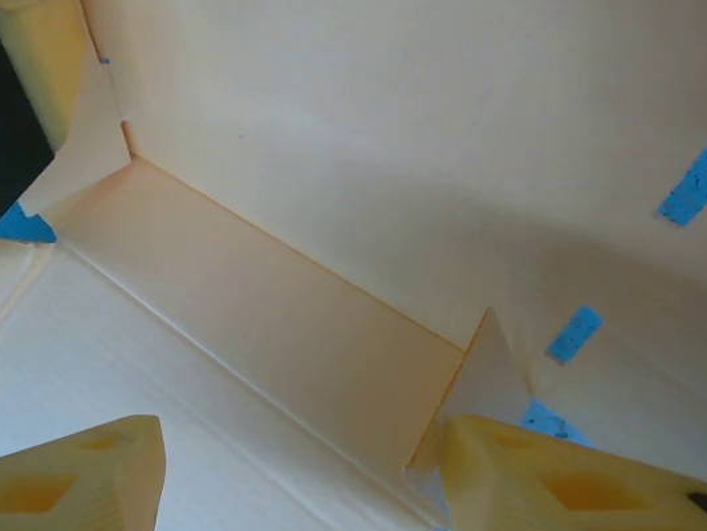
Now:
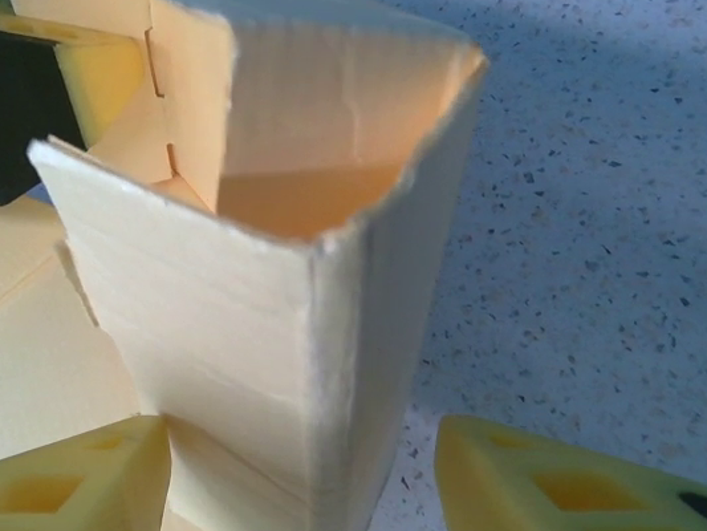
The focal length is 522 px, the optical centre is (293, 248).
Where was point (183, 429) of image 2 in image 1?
moved
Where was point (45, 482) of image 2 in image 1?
on the gripper
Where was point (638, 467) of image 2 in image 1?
on the gripper
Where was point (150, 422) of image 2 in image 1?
on the gripper
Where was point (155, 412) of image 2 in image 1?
moved
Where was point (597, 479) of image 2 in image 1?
on the gripper
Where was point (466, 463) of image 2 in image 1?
on the gripper
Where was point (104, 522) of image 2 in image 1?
on the gripper
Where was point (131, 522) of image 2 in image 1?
on the gripper
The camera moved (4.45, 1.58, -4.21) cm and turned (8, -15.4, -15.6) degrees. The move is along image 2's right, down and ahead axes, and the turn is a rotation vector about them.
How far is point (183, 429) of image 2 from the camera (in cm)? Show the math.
Same point in image 1: it moved, so can't triangulate
Depth ≈ 9.1 cm
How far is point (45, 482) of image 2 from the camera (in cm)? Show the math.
Same point in image 1: it moves with the camera, so can't triangulate
Depth ≈ 7.2 cm
